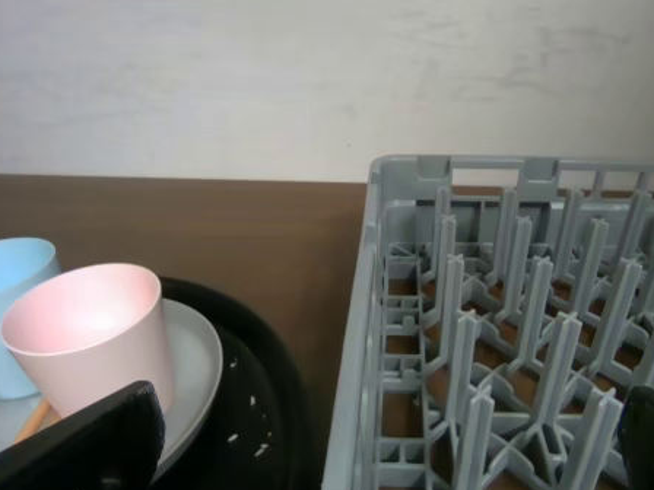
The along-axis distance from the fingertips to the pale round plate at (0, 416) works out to 0.141 m.
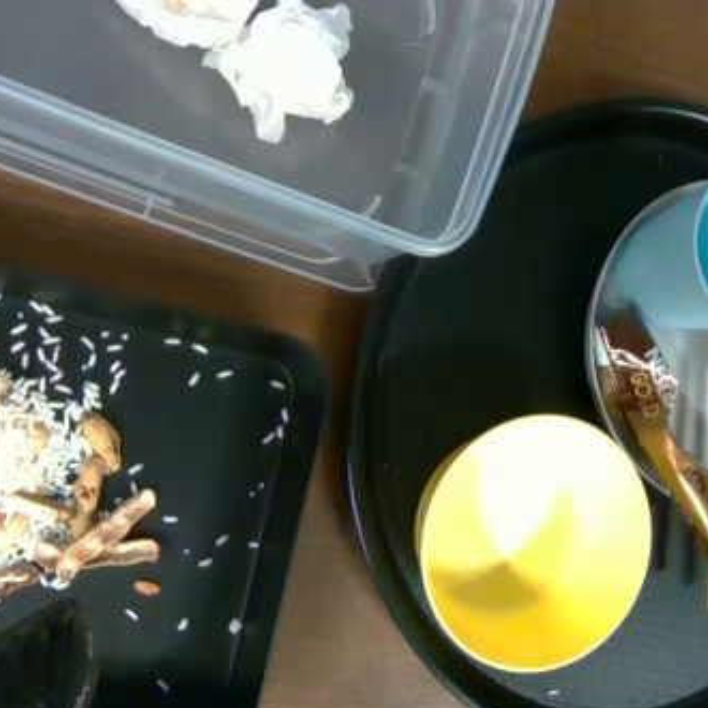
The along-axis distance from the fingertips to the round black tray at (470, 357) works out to 0.264 m.
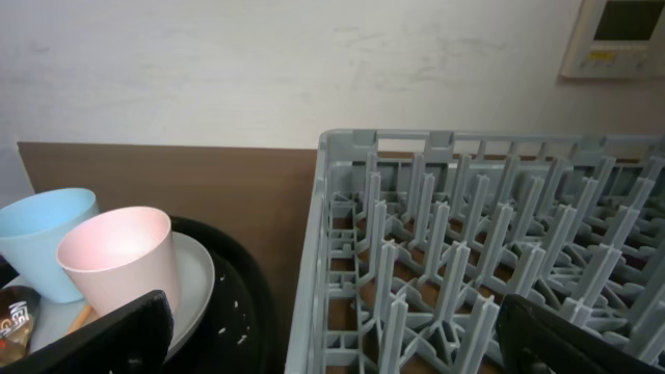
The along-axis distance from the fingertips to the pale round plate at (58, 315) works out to 0.142 m.
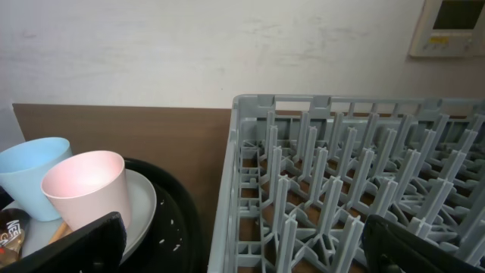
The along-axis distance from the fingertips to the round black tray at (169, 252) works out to 0.115 m.
